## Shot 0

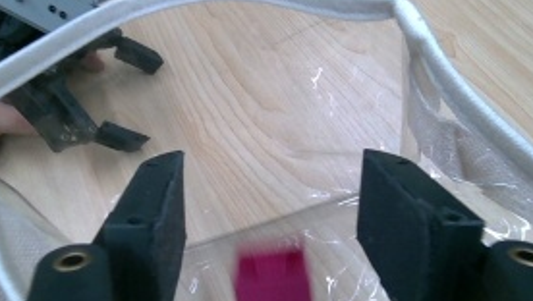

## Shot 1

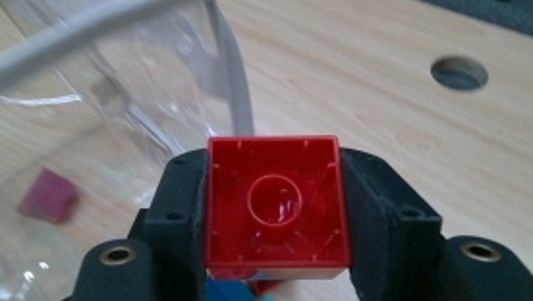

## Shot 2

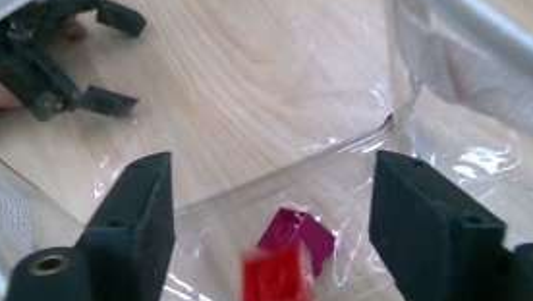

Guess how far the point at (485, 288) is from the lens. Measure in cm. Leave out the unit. 7.4
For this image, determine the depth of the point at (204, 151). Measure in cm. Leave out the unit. 31.4
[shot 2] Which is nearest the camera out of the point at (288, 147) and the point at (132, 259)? point at (132, 259)
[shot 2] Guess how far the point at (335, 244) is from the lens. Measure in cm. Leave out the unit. 27.5
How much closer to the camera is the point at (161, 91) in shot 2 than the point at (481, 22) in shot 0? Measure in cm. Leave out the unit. 5.2
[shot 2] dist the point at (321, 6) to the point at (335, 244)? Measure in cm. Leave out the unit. 20.3
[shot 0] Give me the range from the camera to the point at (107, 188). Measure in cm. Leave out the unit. 33.0
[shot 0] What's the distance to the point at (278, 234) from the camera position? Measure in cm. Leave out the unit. 30.7
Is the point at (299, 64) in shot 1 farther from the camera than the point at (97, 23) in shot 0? Yep
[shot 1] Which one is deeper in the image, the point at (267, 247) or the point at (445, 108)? point at (445, 108)
